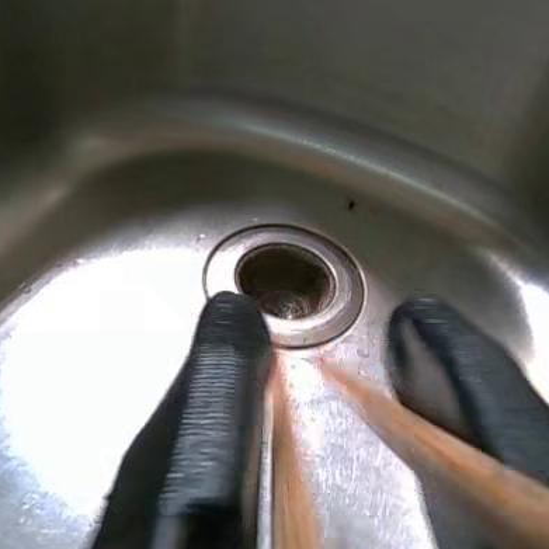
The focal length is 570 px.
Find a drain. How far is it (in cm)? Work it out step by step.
Pixel: (284, 280)
Endpoints: (229, 238), (350, 326)
Span in the image = √((350 − 229)² + (326 − 238)²) = 150 px
Actual span ≈ 10.1 cm
Distance from the camera = focal length × actual span / span in the image = 570 × 10.1 / 150 = 38.4 cm
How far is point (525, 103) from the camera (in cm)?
34.7
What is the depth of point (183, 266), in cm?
36.2
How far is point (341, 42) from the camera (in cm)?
38.0
